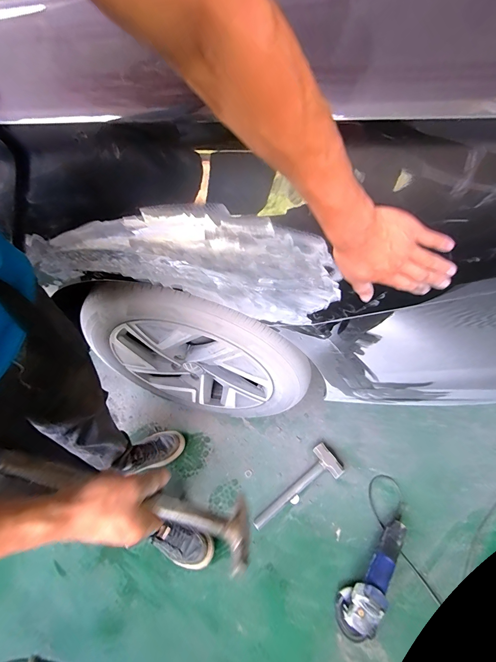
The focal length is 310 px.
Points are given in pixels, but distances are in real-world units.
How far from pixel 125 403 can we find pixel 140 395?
0.06 m

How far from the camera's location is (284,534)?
91.2 centimetres

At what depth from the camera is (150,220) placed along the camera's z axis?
450 millimetres

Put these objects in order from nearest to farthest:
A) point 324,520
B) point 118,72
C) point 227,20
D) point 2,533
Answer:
1. point 227,20
2. point 2,533
3. point 118,72
4. point 324,520

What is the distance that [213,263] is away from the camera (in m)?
0.47

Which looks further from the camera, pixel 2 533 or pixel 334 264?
pixel 334 264

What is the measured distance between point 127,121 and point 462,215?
1.414 feet

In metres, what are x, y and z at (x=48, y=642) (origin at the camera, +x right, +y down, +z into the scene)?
(-0.520, 0.811, 0.810)

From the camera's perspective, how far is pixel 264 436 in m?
1.09

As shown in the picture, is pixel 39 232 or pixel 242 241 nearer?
pixel 242 241

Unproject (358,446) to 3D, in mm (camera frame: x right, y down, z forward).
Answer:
(370, 388, 1046)

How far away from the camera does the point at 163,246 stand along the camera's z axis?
1.551 ft

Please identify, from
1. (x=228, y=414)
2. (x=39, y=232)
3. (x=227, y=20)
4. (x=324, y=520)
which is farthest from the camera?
(x=228, y=414)

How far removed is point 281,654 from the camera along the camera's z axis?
75.2 cm

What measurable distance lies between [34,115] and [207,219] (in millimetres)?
249

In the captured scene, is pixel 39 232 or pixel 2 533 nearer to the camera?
pixel 2 533

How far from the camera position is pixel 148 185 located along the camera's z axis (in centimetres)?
42.3

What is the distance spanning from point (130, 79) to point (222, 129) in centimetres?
12.2

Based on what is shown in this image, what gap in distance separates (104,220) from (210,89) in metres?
0.28

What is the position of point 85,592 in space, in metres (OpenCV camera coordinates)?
(-0.450, 0.720, 0.859)

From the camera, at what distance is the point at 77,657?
783 mm

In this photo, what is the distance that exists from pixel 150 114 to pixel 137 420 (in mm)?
1027

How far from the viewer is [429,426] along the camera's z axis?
3.494 feet
